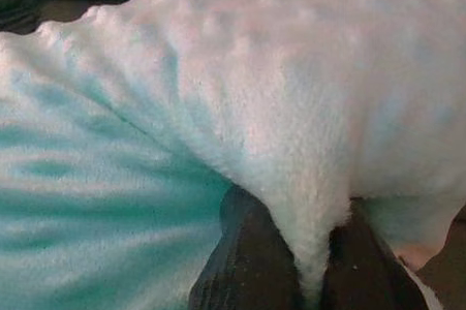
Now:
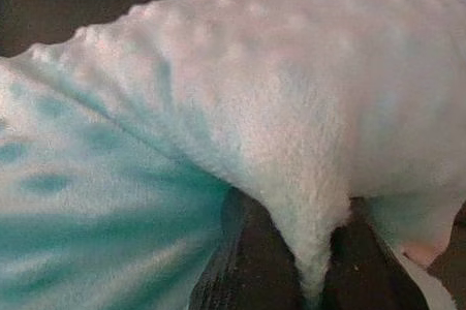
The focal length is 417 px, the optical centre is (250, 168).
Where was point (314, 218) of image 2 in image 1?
moved
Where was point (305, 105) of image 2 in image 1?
moved
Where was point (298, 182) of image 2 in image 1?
moved
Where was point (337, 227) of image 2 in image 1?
on the gripper
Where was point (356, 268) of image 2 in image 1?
on the gripper
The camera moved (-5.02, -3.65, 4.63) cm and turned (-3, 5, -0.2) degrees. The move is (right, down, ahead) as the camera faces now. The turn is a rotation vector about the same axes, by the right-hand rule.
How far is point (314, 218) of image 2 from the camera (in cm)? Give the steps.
In image 1: it moved, so can't triangulate
Depth ≈ 6.9 cm
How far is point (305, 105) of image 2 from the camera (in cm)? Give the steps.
In image 1: it moved, so can't triangulate
Depth ≈ 8.1 cm
